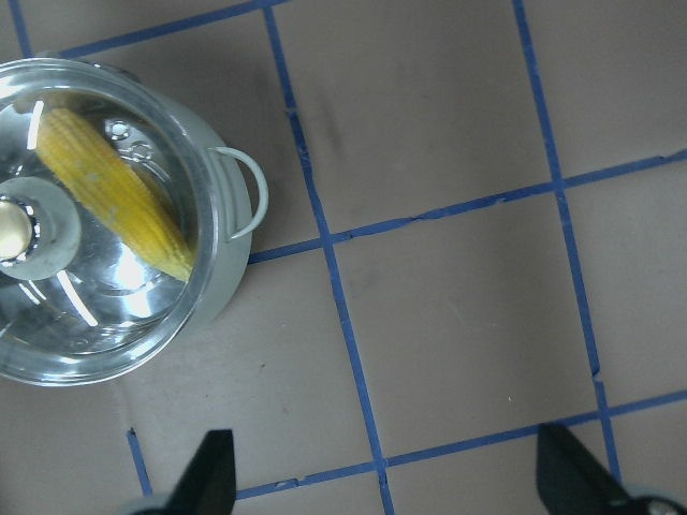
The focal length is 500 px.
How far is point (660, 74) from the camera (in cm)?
48.2
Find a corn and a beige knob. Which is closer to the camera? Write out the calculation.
Corn: pixel (99, 179), depth ≈ 40.1 cm
Beige knob: pixel (15, 222), depth ≈ 30.5 cm
Comparison: 30.5 < 40.1
Closer: beige knob
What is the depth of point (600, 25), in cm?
47.8
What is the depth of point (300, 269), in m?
0.501
